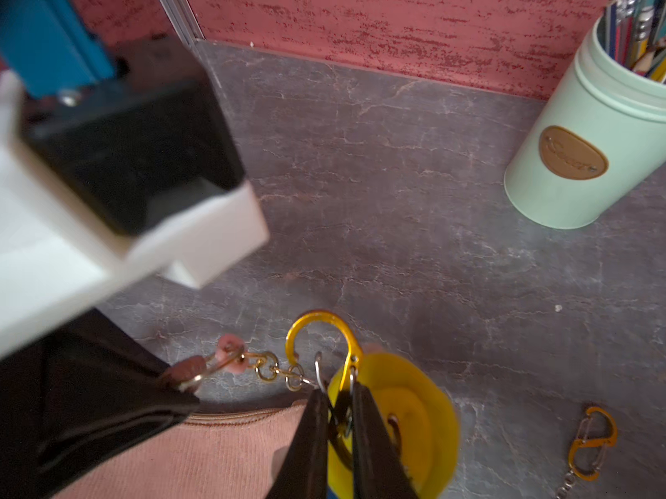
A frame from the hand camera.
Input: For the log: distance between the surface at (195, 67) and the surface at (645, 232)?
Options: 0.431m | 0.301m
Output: 0.431m
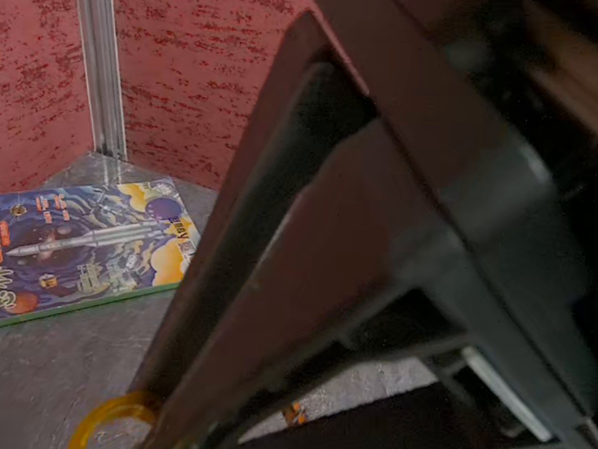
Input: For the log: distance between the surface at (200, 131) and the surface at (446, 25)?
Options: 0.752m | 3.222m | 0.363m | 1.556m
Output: 0.752m
